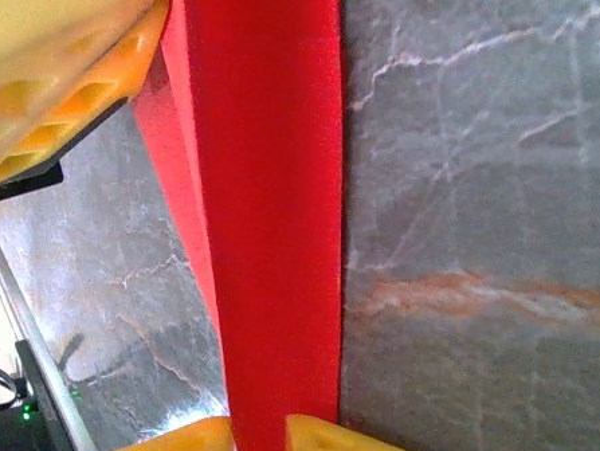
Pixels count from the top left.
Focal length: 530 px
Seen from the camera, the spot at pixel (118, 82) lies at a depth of 9 centimetres.
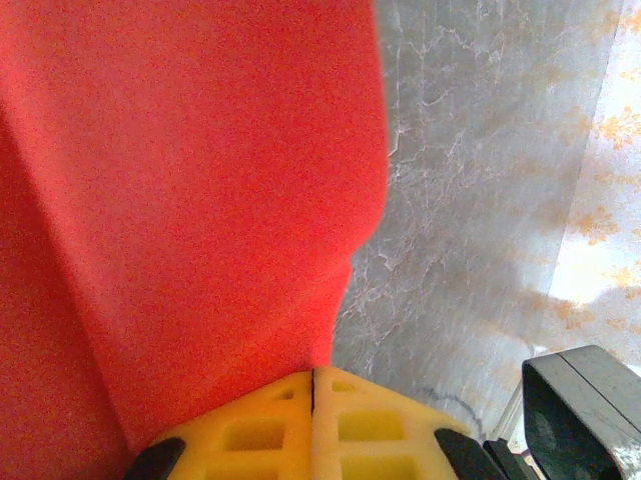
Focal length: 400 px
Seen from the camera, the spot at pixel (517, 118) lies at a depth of 20 centimetres.
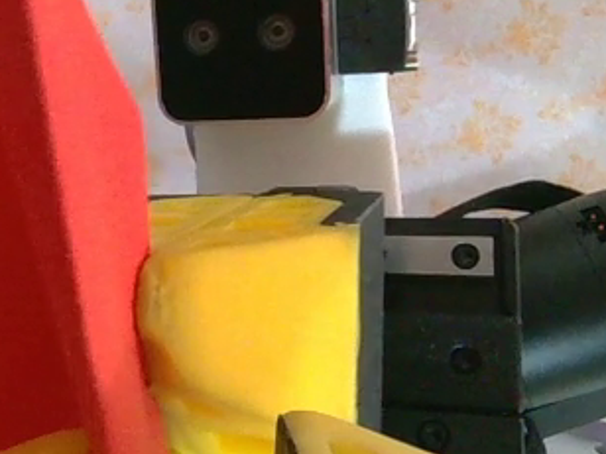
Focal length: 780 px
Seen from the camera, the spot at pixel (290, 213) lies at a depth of 13 centimetres.
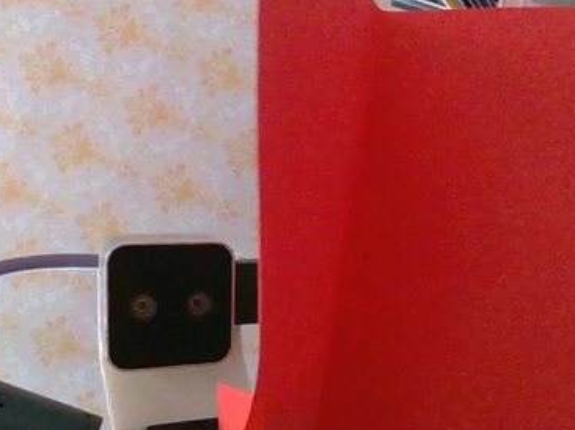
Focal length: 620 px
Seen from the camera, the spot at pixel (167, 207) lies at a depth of 68 centimetres.
